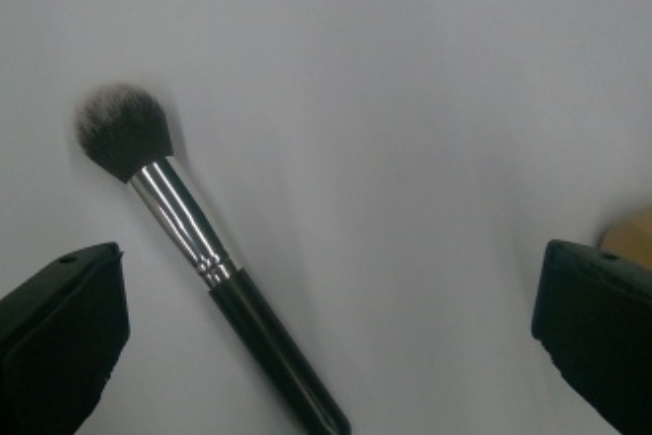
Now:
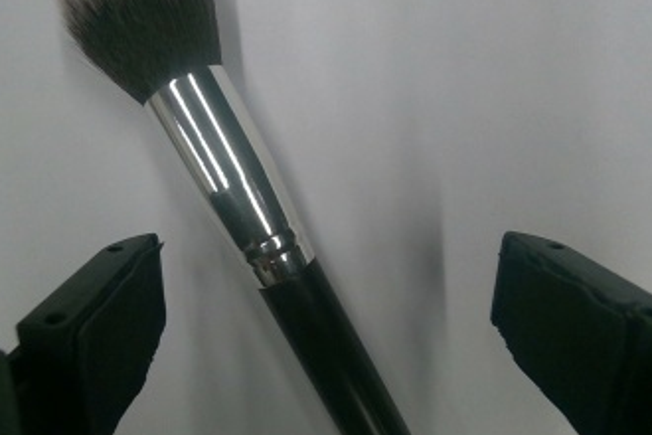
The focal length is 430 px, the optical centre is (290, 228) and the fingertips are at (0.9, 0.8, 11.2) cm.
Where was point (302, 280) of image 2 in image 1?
[235, 281]
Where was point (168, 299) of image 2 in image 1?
[131, 310]
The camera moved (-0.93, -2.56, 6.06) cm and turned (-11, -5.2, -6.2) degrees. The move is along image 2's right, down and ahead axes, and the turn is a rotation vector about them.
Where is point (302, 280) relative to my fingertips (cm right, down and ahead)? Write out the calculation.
Match in image 1: (235, 281)
Lens distortion: small
With the camera's turn undone = (235, 281) rotated by (11, 5.2, 6.2) degrees = (274, 194)
Shift in y = 194 - 280 = -86 px
Pixels from centre = 194 - 228 = -34 px
Depth = (focal length × move down - pixels from centre × move ahead) / shift = (430 × (-2.56) - (-34) × 6.06) / (-86) = (-1100.8 - (-206.04)) / (-86) = -894.76 / (-86) = 10.4 cm
Right of the camera = (x - centre x) × depth / focal length = (302 - 290) × 10.4 / 430 = 0.3 cm
Down from the camera = (y - centre y) × depth / focal length = (280 - 228) × 10.4 / 430 = 1.3 cm
Offset = (right, down, depth) - fingertips = (0.3, 1.3, 10.4) - (0.9, 0.8, 11.2) = (-0.6, 0.5, -0.8) cm
Would the fingertips close on that exact spot? yes
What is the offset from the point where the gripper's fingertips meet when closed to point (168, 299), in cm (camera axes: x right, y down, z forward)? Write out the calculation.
Match in image 1: (131, 310)
Lens distortion: small
With the camera's turn undone = (131, 310) rotated by (11, 5.2, 6.2) degrees = (173, 211)
Shift in y = 211 - 299 = -88 px
Pixels from centre = 211 - 228 = -17 px
Depth = (focal length × move down - pixels from centre × move ahead) / shift = (430 × (-2.56) - (-17) × 6.06) / (-88) = (-1100.8 - (-103.02)) / (-88) = -997.78 / (-88) = 11.3 cm
Right of the camera = (x - centre x) × depth / focal length = (168 - 290) × 11.3 / 430 = -3.2 cm
Down from the camera = (y - centre y) × depth / focal length = (299 - 228) × 11.3 / 430 = 1.9 cm
Offset = (right, down, depth) - fingertips = (-3.2, 1.9, 11.3) - (0.9, 0.8, 11.2) = (-4.1, 1.1, 0.1) cm
Would the fingertips close on that exact spot? maybe
